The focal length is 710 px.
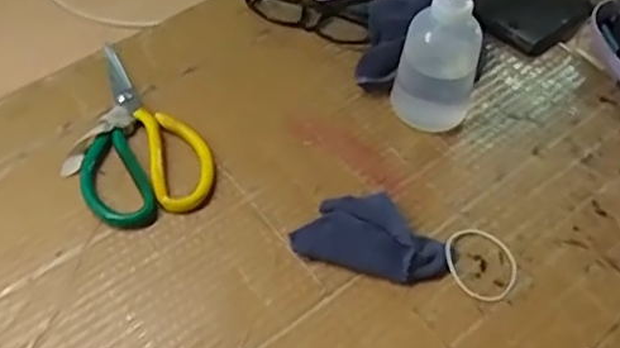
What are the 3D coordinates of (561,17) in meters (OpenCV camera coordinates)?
(0.247, -0.155, 0.704)

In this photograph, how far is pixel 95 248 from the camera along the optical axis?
0.526 metres

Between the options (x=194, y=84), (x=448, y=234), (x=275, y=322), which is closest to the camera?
(x=275, y=322)

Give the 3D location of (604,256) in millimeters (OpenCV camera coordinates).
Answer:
(219, 61, 544)

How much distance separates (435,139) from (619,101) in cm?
17.7

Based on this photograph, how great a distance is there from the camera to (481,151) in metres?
0.601

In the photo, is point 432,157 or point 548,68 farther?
point 548,68

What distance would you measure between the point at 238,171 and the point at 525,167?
23.4cm

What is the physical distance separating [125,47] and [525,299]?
16.29 inches

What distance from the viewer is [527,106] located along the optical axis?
0.636m

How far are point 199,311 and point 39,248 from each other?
0.132m

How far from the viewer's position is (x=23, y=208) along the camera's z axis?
544mm

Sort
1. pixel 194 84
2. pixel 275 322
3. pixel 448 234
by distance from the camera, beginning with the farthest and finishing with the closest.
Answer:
pixel 194 84 > pixel 448 234 > pixel 275 322

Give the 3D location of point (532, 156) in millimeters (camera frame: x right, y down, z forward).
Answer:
(183, -15, 597)

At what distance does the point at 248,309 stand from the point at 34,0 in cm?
40.6

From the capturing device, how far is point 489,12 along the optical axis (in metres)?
0.745

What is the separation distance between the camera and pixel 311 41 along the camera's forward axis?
67.4cm

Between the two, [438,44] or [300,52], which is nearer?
[438,44]

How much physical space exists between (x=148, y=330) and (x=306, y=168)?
0.181 m

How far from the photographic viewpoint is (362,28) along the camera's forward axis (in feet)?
2.153

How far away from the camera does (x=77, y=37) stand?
0.661m

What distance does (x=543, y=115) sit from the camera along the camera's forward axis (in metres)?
0.630

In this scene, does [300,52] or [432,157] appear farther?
[300,52]
